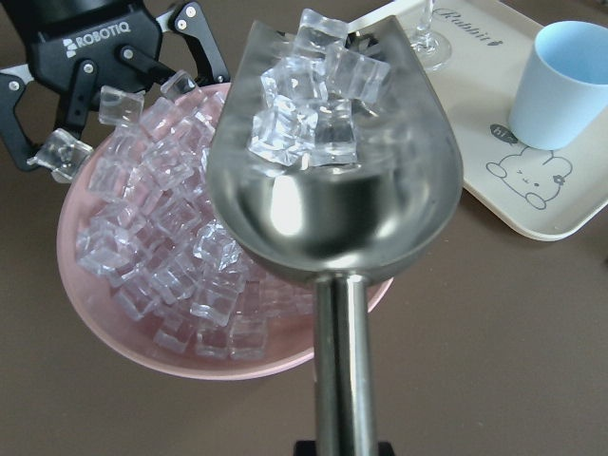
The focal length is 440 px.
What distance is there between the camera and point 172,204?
293 mm

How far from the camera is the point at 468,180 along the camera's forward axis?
36.4 cm

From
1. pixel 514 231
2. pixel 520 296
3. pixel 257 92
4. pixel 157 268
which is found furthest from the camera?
pixel 514 231

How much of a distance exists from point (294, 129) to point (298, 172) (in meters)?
0.02

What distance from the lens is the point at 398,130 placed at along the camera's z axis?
139mm

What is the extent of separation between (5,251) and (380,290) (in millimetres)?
305

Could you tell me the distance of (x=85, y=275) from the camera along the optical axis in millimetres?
256

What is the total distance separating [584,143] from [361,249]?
37.3cm

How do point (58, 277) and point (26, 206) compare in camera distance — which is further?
point (26, 206)

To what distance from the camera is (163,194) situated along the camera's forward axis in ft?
0.96

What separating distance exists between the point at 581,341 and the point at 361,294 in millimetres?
271

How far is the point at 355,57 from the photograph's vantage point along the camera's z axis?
0.503 feet

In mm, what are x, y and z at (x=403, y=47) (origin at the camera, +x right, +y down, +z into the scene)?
(36, -65, 160)

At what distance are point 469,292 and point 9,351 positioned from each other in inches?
13.08

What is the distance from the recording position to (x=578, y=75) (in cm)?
36.9

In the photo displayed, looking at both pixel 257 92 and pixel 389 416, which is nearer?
pixel 257 92

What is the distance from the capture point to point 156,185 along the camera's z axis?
29.0cm

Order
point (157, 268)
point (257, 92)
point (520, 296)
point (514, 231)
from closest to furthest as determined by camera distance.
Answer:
point (257, 92) → point (157, 268) → point (520, 296) → point (514, 231)

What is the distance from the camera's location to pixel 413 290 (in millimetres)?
326

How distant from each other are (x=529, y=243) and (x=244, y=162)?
11.35 inches

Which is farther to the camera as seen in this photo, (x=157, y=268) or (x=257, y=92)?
(x=157, y=268)

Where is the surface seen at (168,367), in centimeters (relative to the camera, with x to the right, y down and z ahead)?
(-6.3, 6.5, 20.3)

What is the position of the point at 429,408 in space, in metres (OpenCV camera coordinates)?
(0.080, 0.117, 0.283)
